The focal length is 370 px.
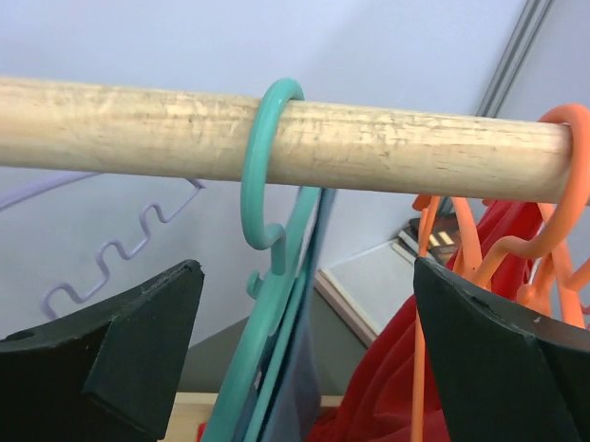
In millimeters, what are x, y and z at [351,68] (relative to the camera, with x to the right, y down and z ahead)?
(74, -201, 486)

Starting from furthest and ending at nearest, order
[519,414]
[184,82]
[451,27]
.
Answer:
[451,27], [184,82], [519,414]

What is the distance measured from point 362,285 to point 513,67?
502 mm

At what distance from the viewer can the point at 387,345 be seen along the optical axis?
428 millimetres

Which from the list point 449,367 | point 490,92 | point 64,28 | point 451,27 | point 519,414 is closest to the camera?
point 519,414

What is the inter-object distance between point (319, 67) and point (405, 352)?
1.137ft

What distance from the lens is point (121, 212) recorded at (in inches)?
16.32

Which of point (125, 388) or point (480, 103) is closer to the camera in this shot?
point (125, 388)

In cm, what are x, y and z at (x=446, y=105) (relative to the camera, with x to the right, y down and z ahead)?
(27.6, -21.1, 66.7)

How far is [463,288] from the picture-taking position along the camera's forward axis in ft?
0.348

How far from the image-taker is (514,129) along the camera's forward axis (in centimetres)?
11.7

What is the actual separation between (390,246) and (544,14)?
52.1 cm

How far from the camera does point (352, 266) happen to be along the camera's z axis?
0.793 meters

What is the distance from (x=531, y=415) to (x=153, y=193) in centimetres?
41.7

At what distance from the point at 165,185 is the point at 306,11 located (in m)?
0.249

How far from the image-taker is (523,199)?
12.3 cm

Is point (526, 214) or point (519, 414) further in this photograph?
point (526, 214)

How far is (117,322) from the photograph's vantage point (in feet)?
0.285

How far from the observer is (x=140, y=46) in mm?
328

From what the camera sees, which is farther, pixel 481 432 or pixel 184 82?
pixel 184 82

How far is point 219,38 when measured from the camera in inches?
14.32

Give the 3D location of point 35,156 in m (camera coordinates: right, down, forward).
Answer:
(-0.080, -0.020, 0.116)
